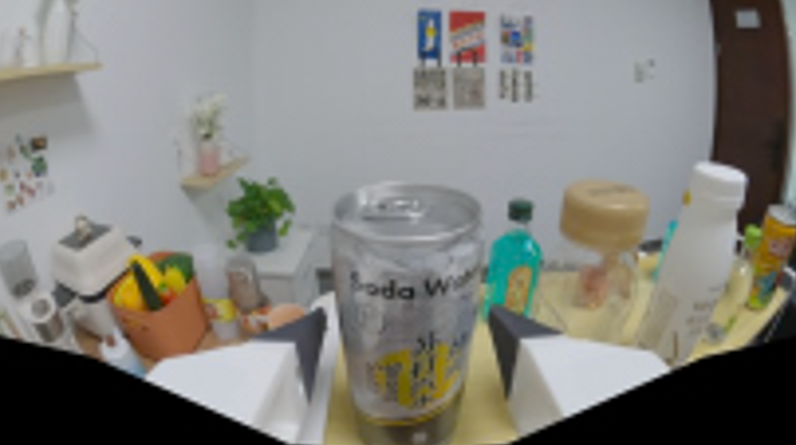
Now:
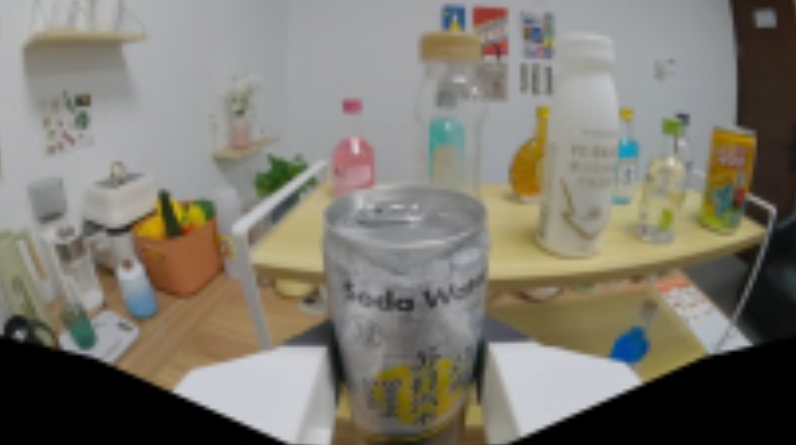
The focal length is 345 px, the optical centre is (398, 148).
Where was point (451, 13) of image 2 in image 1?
[426, 18]
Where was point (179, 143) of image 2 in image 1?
[144, 177]
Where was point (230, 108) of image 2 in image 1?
[196, 131]
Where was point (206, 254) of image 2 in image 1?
[192, 317]
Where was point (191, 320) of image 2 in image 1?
hidden
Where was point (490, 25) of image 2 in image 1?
[467, 30]
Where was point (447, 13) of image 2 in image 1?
[422, 18]
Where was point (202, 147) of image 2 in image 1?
[169, 177]
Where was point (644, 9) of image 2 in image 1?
[624, 11]
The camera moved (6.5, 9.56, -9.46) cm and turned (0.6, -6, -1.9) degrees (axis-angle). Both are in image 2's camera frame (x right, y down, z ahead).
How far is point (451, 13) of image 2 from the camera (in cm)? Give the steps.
In image 1: (426, 18)
Lens distortion: too large to triangulate
Estimated depth: about 189.9 cm
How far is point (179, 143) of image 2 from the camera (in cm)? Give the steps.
In image 1: (144, 177)
Lens distortion: too large to triangulate
Estimated depth: about 106.5 cm
